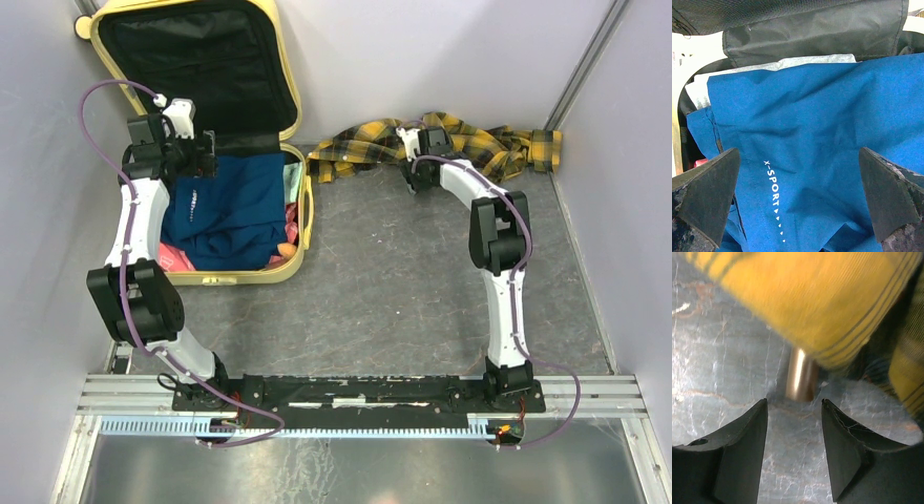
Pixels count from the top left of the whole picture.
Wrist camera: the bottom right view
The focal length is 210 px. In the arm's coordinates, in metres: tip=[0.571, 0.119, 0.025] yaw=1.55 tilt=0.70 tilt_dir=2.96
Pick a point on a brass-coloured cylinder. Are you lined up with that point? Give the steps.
Brass-coloured cylinder: pixel (801, 378)
Spot straight below the gripper: (793, 399)
Error right in the image ~ 0.002 m
Error up in the image ~ 0.020 m
Image right, in the arm's axes = (cos(yaw), sin(yaw)) = (cos(1.55), sin(1.55)) = (0.021, 1.000)
Image up, in the arm's axes = (-sin(yaw), cos(yaw)) = (-1.000, 0.021)
Move = error right * image right + error up * image up = 0.002 * (0.021, 1.000) + 0.020 * (-1.000, 0.021) = (-0.020, 0.002) m
Target = tip + move = (0.571, 0.119) + (-0.020, 0.002) = (0.551, 0.121) m
Length of the move = sqrt((-0.020)**2 + 0.002**2) = 0.02010 m
Lined up (within 0.02 m)? 0.02010 >= 0.02, so no
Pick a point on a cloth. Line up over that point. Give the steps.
Cloth: pixel (823, 304)
Spot straight below the gripper: (793, 399)
Error right in the image ~ -0.003 m
Error up in the image ~ 0.055 m
Image right, in the arm's axes = (cos(yaw), sin(yaw)) = (cos(1.55), sin(1.55)) = (0.021, 1.000)
Image up, in the arm's axes = (-sin(yaw), cos(yaw)) = (-1.000, 0.021)
Move = error right * image right + error up * image up = -0.003 * (0.021, 1.000) + 0.055 * (-1.000, 0.021) = (-0.055, -0.002) m
Target = tip + move = (0.571, 0.119) + (-0.055, -0.002) = (0.516, 0.117) m
Length of the move = sqrt((-0.055)**2 + (-0.002)**2) = 0.055 m
Lined up before moving (within 0.02 m)? 0.055 >= 0.02, so no
